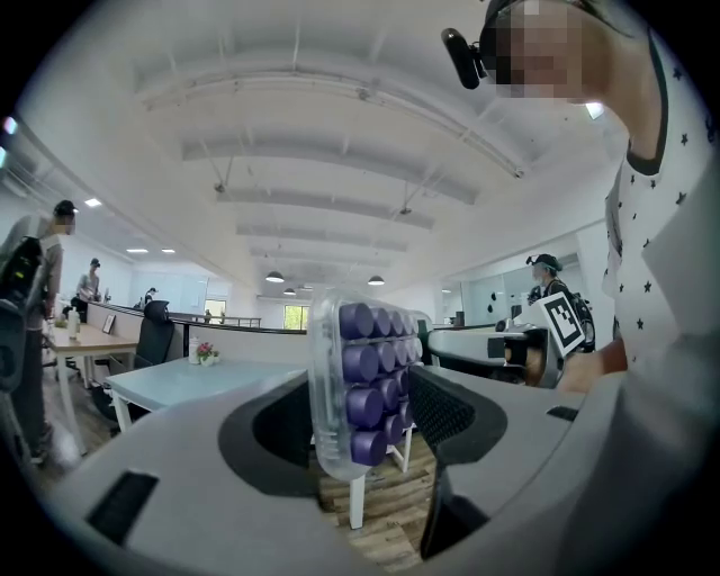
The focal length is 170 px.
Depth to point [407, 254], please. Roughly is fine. 5.91 m
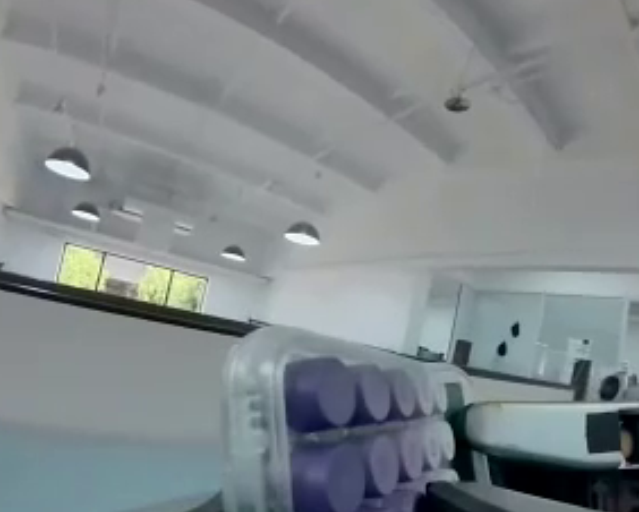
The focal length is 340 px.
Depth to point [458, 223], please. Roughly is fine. 4.33 m
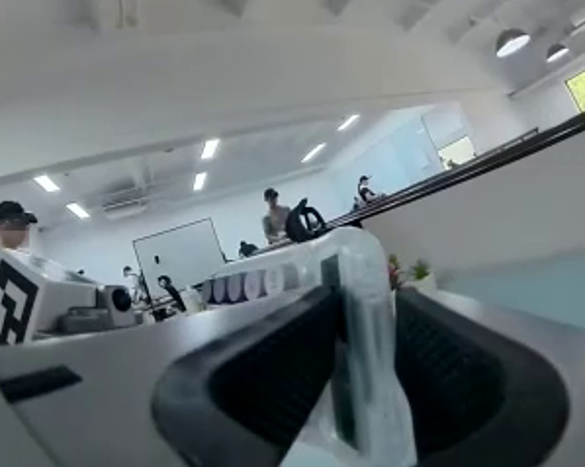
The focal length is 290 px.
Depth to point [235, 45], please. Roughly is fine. 2.76 m
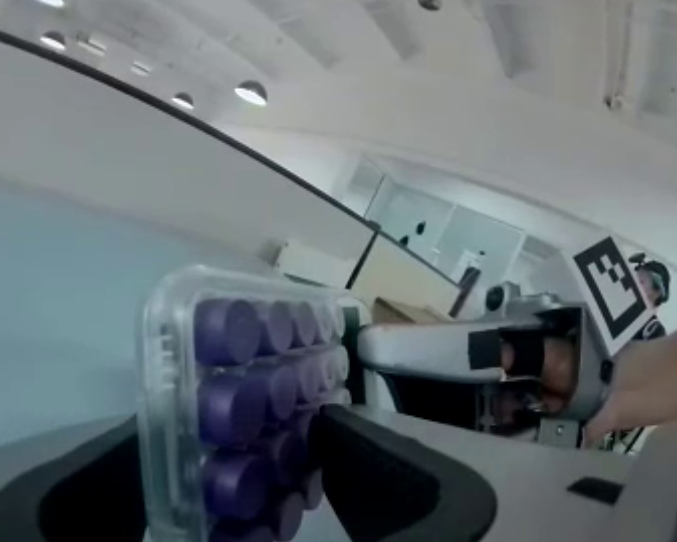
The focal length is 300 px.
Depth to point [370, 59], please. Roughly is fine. 4.28 m
